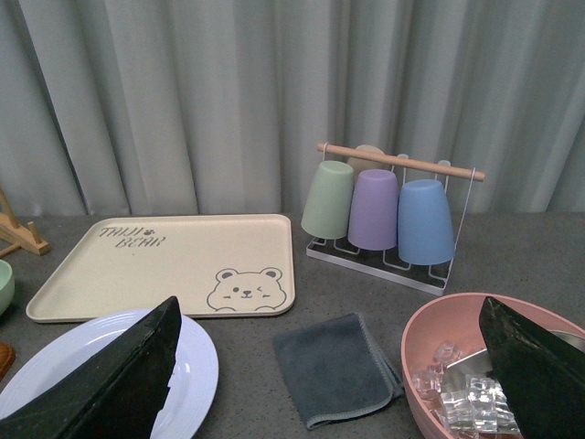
The left/right displacement of the plate at (196, 372) relative to the tool tip is 115 mm left.
The left/right displacement of the pink bowl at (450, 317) relative to the tool tip is 165 mm right.
Measured from the fingertips in the gripper frame, the grey cloth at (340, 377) lies 45 mm right, 288 mm down and 194 mm forward.
Looking down the gripper's axis, the fingertips are behind the pink bowl by 221 mm.
